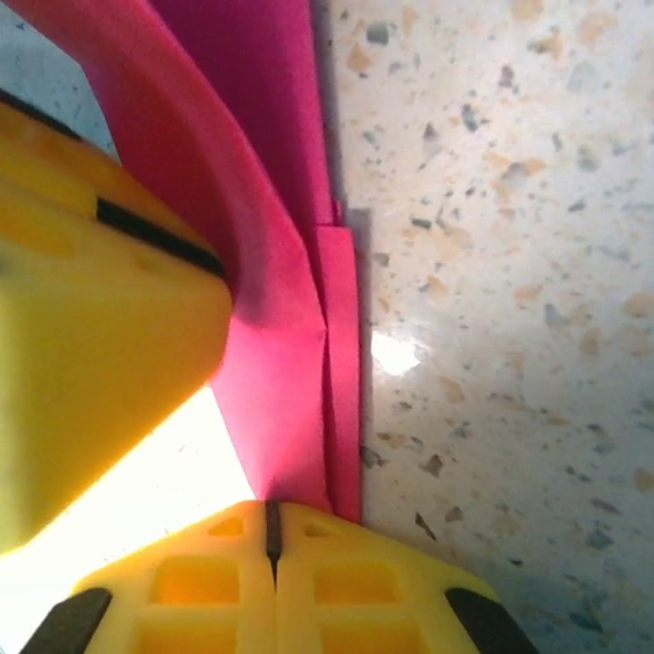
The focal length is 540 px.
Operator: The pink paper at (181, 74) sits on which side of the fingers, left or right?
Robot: left
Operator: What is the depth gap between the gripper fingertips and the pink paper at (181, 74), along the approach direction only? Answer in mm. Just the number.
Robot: 19
